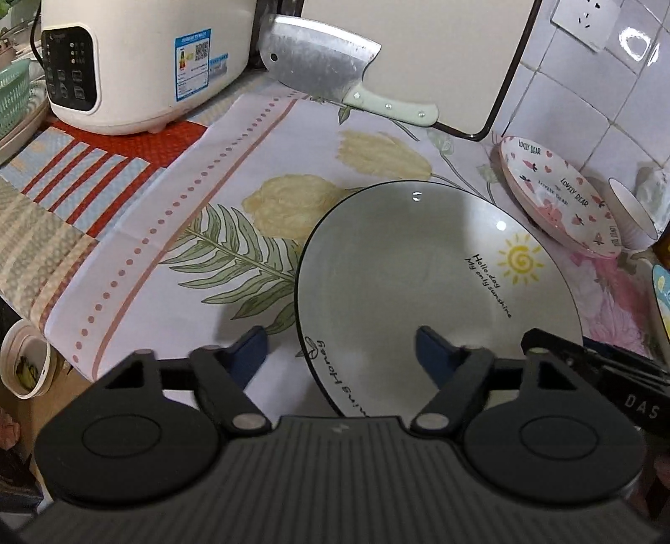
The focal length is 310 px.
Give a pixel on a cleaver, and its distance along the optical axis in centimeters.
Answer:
[318, 67], 33.3 centimeters

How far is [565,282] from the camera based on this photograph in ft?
0.64

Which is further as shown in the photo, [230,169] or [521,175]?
[521,175]

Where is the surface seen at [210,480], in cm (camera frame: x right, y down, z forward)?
(-2.2, 3.9, 4.1)

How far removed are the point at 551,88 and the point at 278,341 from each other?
17.99 inches

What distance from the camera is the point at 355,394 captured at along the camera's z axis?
137 millimetres

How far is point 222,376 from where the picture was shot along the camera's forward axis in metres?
0.08

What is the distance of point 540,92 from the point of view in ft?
1.05

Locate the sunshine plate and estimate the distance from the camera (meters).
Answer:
[418,272], 0.211 meters

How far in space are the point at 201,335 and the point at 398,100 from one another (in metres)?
0.33

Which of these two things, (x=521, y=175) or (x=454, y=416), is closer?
(x=454, y=416)

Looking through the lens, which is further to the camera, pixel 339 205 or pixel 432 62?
pixel 432 62

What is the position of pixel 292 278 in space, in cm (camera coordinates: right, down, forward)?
(-2.8, 1.2, 19.7)

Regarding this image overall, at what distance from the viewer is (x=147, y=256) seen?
18.3 centimetres

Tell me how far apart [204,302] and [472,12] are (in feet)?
1.30

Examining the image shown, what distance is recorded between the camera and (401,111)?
0.34 meters

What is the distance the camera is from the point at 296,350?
16.9 cm

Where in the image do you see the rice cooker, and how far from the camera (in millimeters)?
[138, 63], 183 millimeters

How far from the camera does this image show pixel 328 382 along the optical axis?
12.8 centimetres

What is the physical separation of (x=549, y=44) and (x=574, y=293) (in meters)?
0.32
